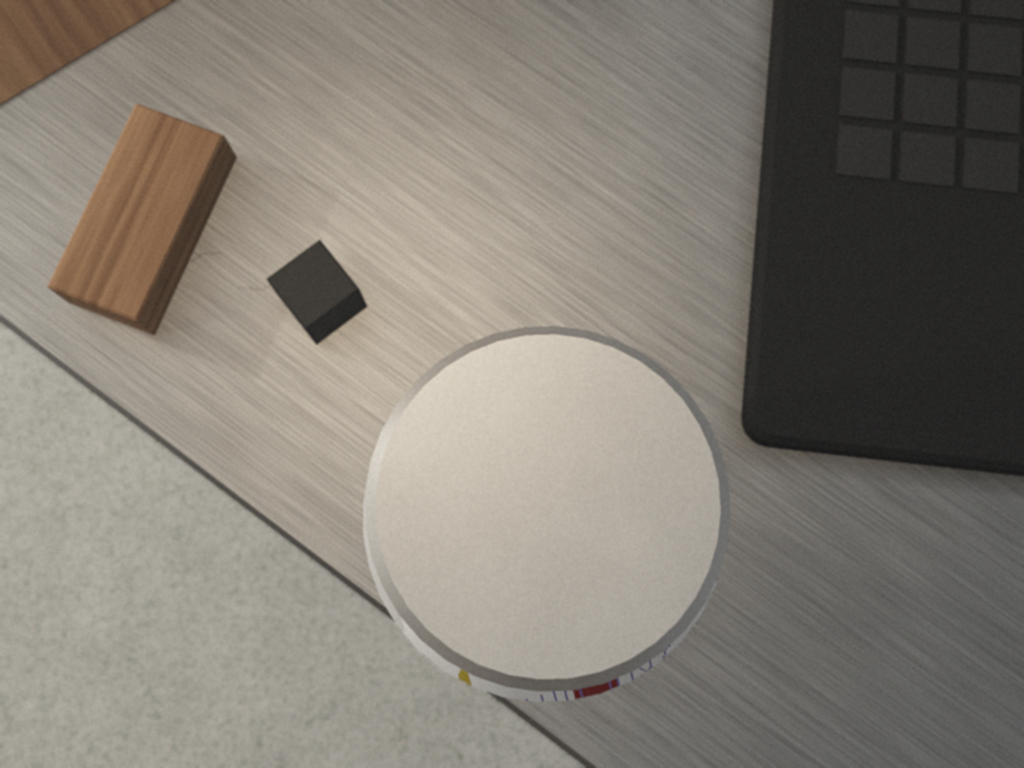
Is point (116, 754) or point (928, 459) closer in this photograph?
point (928, 459)

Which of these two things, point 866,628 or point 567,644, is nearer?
point 567,644

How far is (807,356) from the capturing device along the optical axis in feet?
1.114

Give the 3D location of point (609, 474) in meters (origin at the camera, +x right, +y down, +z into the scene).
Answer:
(0.016, 0.015, 0.191)

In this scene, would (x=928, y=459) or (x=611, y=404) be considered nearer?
(x=611, y=404)

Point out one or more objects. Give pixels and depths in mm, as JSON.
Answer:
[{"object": "block", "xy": [144, 219], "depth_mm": 342}]

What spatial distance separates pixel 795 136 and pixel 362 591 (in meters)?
0.187

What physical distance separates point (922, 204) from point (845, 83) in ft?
0.144

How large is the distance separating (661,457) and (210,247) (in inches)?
8.33

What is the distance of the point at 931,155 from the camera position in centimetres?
35.1

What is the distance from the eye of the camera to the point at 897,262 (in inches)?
13.59

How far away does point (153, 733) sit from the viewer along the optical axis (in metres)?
1.030

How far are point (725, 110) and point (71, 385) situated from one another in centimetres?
87.5

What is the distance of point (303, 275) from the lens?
33.7 cm

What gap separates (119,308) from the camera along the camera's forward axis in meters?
0.337

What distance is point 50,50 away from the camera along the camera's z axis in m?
0.372

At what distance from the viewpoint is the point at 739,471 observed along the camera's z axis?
34.5 cm

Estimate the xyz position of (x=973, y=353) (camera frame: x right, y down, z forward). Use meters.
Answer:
(0.134, -0.009, 0.339)
